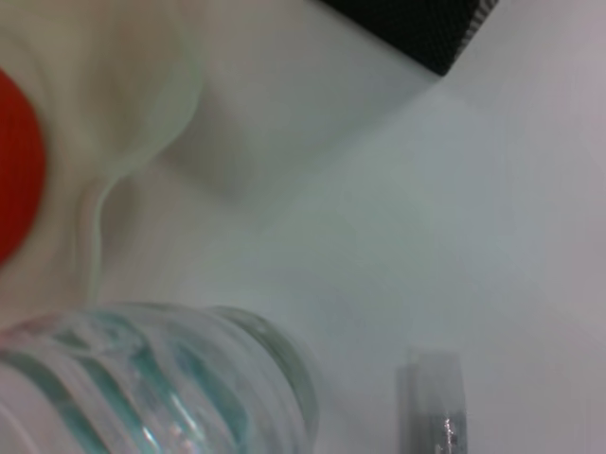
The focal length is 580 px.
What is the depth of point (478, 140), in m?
0.20
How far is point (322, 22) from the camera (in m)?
0.21
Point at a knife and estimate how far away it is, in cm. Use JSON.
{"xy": [431, 403], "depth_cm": 19.3}
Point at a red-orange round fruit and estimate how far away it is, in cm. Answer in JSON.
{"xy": [16, 176], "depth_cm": 19.3}
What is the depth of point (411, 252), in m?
0.20
